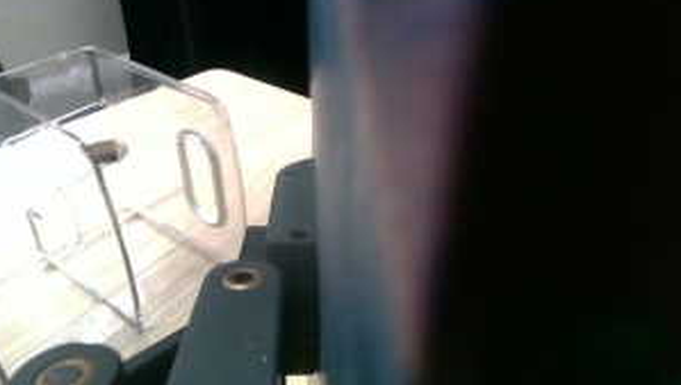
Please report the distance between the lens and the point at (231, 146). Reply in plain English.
The depth of the point at (231, 146) is 0.30m.

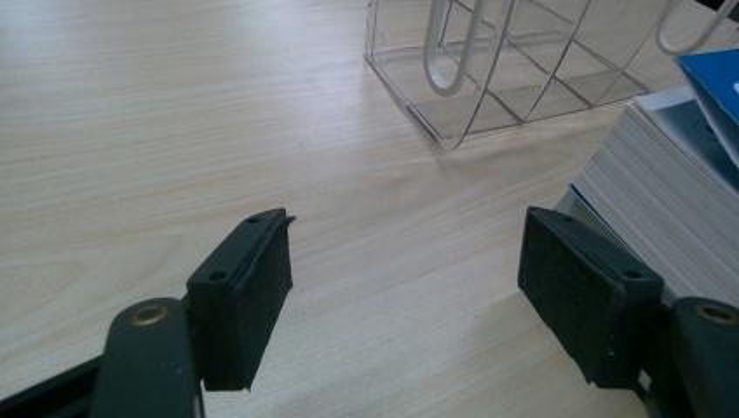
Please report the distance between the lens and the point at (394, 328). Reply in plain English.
The depth of the point at (394, 328) is 0.17m.

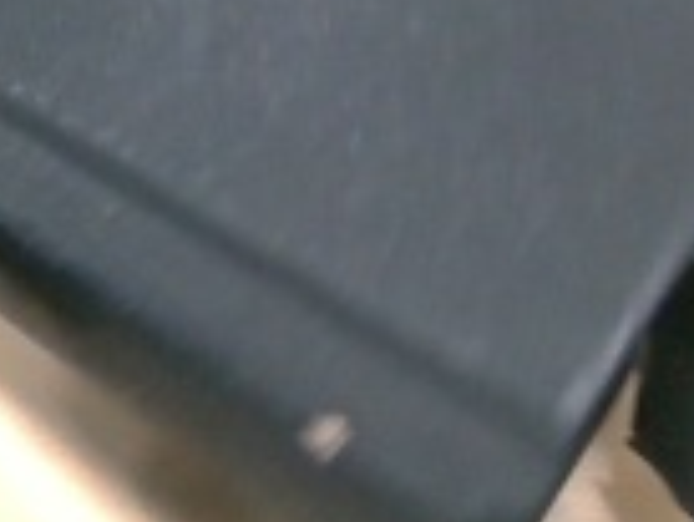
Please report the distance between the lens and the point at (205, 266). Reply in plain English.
The depth of the point at (205, 266) is 0.10m.

